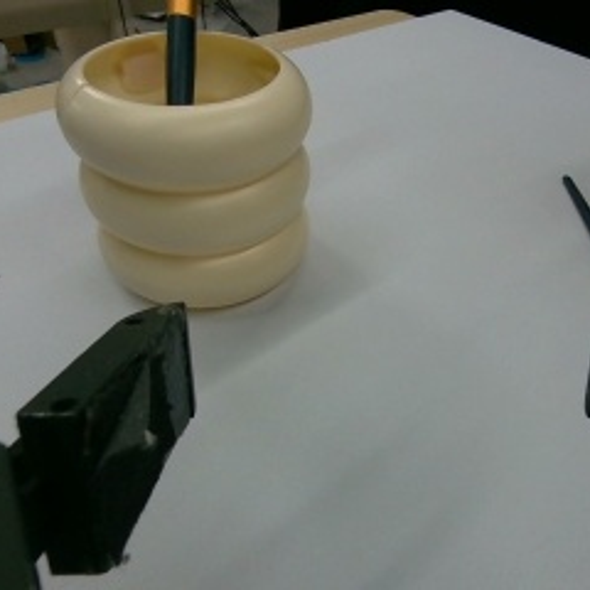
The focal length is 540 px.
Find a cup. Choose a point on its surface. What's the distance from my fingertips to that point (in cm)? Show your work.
Where the fingertips would meet: at (394, 331), depth ≈ 11.4 cm
Cup: at (195, 168), depth ≈ 19.7 cm
Ahead = object depth − fingertip depth = 19.7 − 11.4 = 8.3 cm
Right of the fingertips ≈ -6.6 cm
Down from the fingertips ≈ -5.5 cm
Total distance = √(ahead² + right² + down²) = √(8.3² + (-6.6)² + (-5.5)²) = 11.9 cm
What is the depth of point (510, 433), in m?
0.218
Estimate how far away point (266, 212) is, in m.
0.227
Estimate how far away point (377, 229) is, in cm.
31.1
